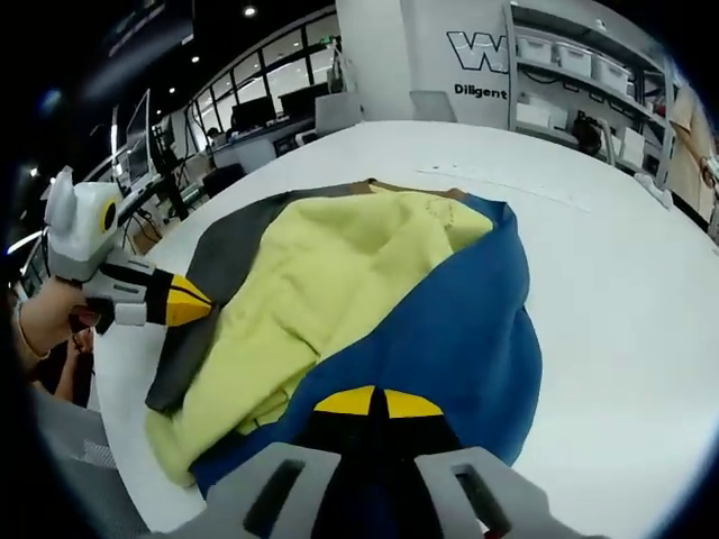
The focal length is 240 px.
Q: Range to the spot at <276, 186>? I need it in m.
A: 0.396
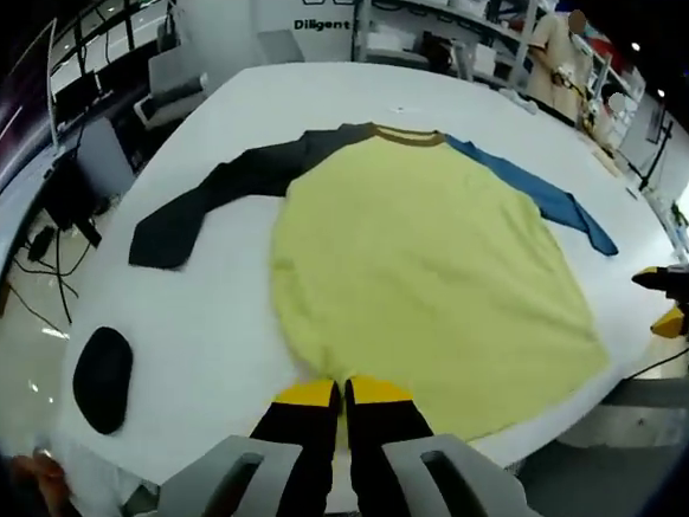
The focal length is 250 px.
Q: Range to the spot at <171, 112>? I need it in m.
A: 1.257
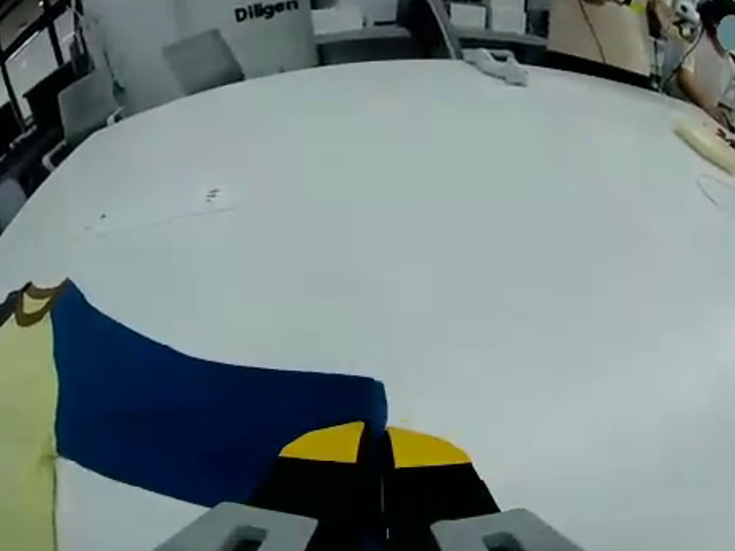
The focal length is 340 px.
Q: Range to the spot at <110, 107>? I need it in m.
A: 1.504
